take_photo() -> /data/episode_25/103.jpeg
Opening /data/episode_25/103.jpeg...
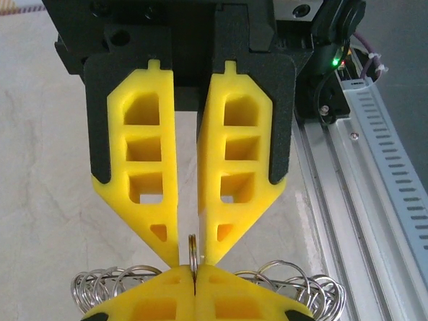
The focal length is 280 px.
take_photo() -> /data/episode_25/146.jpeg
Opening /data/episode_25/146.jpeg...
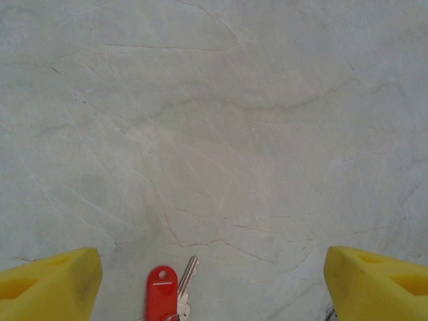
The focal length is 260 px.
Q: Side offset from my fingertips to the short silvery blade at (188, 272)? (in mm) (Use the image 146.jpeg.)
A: For the short silvery blade at (188, 272): 17 mm to the left.
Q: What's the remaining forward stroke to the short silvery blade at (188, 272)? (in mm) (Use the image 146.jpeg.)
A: Close to 76 mm.
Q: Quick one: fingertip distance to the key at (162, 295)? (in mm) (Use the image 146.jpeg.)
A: My estimate: 116 mm.
